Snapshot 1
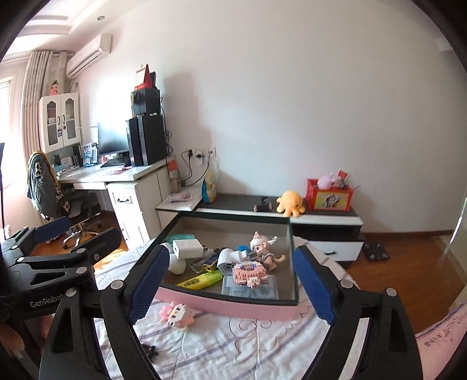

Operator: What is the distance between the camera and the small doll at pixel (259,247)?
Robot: 34 cm
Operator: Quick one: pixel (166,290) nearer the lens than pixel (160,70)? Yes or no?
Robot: Yes
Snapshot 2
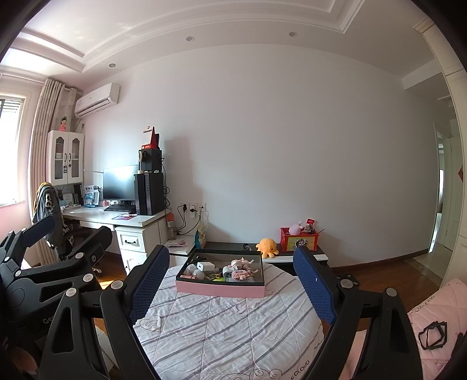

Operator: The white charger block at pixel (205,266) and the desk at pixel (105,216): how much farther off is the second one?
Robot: 82 cm
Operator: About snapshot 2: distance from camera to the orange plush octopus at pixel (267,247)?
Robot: 142 cm
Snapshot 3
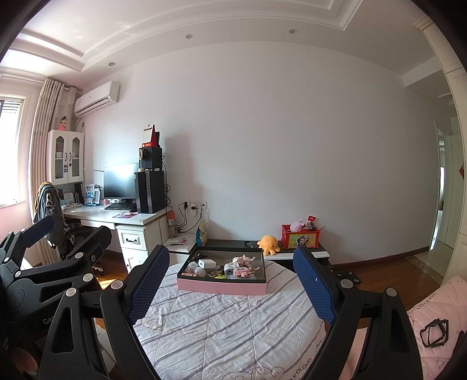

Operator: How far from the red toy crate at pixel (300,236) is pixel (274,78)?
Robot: 156 cm
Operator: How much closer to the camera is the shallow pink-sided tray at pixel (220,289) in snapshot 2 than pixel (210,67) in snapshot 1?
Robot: 61 cm
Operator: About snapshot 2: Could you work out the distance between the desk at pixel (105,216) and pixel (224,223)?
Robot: 118 cm
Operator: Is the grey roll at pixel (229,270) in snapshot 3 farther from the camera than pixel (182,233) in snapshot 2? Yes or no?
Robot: No
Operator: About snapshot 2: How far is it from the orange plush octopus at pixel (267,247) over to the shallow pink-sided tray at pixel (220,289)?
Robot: 98 cm
